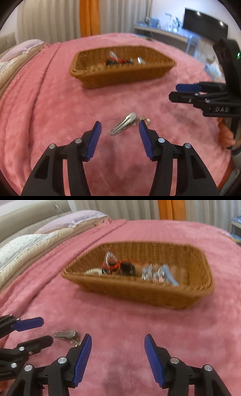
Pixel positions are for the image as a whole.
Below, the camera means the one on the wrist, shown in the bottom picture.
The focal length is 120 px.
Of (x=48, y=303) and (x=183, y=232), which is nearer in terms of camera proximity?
(x=48, y=303)

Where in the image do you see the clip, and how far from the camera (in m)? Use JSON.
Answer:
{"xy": [65, 334], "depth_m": 0.179}

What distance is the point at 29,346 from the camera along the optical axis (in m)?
0.114

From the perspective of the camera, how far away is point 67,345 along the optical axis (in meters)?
0.168

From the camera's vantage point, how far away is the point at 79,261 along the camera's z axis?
27.9 cm

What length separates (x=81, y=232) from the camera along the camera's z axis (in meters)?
0.789

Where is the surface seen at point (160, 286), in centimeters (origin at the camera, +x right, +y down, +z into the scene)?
(4.9, -1.5, 14.3)

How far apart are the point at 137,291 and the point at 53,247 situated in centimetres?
64.1

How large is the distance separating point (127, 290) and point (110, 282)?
0.031m

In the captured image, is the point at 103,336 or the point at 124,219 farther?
the point at 124,219

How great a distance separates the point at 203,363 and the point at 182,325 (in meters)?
0.067

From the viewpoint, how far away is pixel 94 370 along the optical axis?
0.133 meters

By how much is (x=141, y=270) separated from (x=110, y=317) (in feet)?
0.460

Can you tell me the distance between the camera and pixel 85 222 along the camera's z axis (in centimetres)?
82.9

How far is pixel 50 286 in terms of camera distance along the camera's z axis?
1.074ft

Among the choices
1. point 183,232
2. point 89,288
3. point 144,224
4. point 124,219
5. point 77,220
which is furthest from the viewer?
point 124,219

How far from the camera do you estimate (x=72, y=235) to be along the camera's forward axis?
708 millimetres

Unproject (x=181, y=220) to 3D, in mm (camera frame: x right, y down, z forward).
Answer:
(932, -1210, 1398)
